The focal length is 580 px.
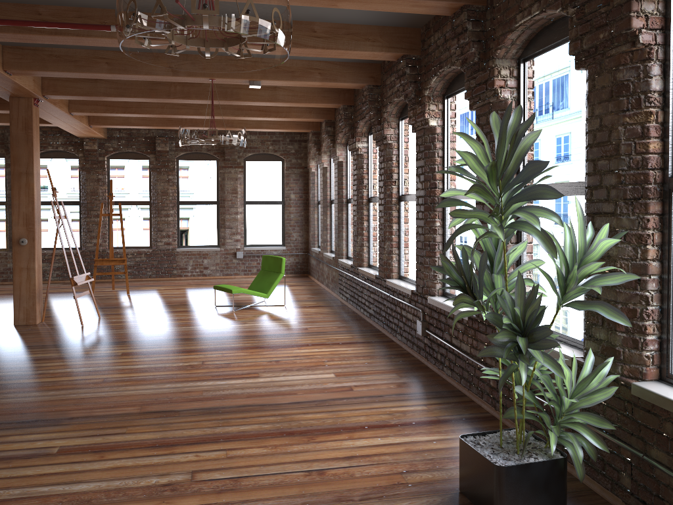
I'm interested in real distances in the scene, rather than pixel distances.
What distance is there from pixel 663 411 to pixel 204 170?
1160cm

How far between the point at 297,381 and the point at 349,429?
1259 mm

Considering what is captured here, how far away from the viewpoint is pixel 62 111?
8.98m

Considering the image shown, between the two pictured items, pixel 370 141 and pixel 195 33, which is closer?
pixel 195 33

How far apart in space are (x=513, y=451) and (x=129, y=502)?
2084mm

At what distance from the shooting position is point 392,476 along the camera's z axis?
11.3 ft

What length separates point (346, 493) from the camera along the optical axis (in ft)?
10.6

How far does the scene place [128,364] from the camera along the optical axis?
5911 millimetres

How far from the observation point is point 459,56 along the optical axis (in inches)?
182

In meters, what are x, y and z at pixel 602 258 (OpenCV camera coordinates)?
(1.47, 0.18, 3.21)

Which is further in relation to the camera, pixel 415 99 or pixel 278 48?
pixel 415 99

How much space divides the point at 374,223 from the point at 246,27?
6156 mm

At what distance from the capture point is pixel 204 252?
516 inches

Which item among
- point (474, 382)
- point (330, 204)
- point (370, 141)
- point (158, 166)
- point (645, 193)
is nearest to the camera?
point (645, 193)

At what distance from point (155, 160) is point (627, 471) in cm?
1152

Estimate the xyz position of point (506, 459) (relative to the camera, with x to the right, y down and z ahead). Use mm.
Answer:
(876, 1208, 3003)

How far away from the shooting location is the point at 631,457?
299 cm

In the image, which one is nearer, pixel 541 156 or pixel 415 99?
pixel 541 156

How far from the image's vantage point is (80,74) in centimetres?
669

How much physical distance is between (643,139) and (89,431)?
13.2 feet

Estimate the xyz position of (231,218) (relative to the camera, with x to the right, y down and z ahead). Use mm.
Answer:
(-2391, -157, 13198)

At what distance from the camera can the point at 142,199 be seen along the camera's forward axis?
42.6 ft

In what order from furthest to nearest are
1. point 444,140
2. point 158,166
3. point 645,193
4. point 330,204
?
1. point 158,166
2. point 330,204
3. point 444,140
4. point 645,193
